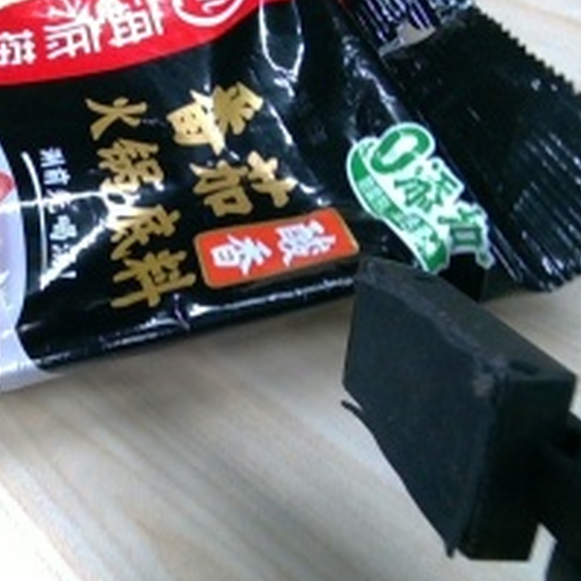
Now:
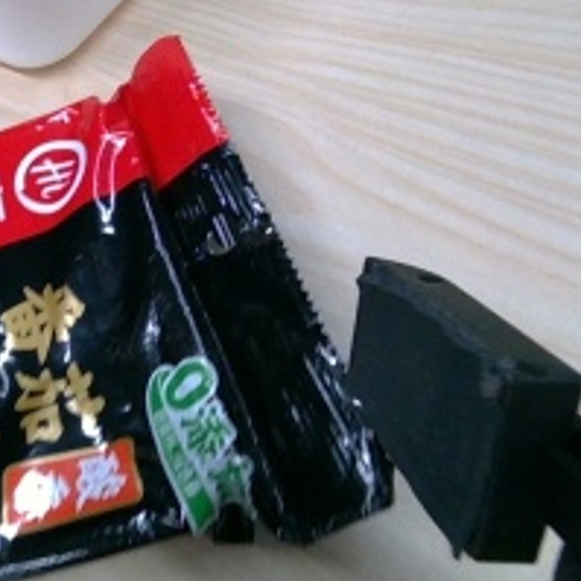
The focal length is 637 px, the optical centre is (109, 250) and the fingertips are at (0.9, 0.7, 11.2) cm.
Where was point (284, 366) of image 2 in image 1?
[515, 120]
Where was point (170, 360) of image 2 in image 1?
[373, 133]
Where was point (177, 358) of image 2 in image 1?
[381, 129]
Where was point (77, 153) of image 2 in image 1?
out of view
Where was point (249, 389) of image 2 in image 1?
[470, 150]
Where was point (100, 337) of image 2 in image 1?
[285, 123]
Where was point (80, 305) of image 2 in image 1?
[257, 98]
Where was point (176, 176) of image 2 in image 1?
out of view
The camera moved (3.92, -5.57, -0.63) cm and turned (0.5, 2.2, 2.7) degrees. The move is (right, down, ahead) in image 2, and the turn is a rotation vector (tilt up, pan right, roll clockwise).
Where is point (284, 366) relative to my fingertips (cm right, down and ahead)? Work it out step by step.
Match in image 1: (515, 120)
Lens distortion: small
Corrected for the turn = (515, 120) rotated by (-0.5, -2.2, -2.7) degrees = (475, 111)
Disparity in y = 111 − 366 = -255 px
Pixels from centre = 111 − 250 = -139 px
Depth = (focal length × move down − pixels from centre × move ahead) / disparity = (637 × (-5.57) − (-139) × (-0.63)) / (-255) = (-3548.09 − 87.57) / (-255) = -3635.66 / (-255) = 14.3 cm
Right of the camera = (x − centre x) × depth / focal length = (284 − 109) × 14.3 / 637 = 3.9 cm
Down from the camera = (y − centre y) × depth / focal length = (366 − 250) × 14.3 / 637 = 2.6 cm
Offset = (right, down, depth) − fingertips = (3.9, 2.6, 14.3) − (0.9, 0.7, 11.2) = (3.0, 1.9, 3.1) cm
If I closed now, would that point be between the fingertips? no
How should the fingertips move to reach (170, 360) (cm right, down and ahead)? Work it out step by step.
Match in image 1: (373, 133)
Lens distortion: small
Corrected for the turn = (373, 133) rotated by (-0.5, -2.2, -2.7) degrees = (339, 129)
Disparity in y = 129 − 360 = -231 px
Pixels from centre = 129 − 250 = -121 px
Depth = (focal length × move down − pixels from centre × move ahead) / disparity = (637 × (-5.57) − (-121) × (-0.63)) / (-231) = (-3548.09 − 76.23) / (-231) = -3624.32 / (-231) = 15.7 cm
Right of the camera = (x − centre x) × depth / focal length = (170 − 109) × 15.7 / 637 = 1.5 cm
Down from the camera = (y − centre y) × depth / focal length = (360 − 250) × 15.7 / 637 = 2.7 cm
Offset = (right, down, depth) − fingertips = (1.5, 2.7, 15.7) − (0.9, 0.7, 11.2) = (0.6, 2.0, 4.5) cm
If I closed now, would that point be between the fingertips? no
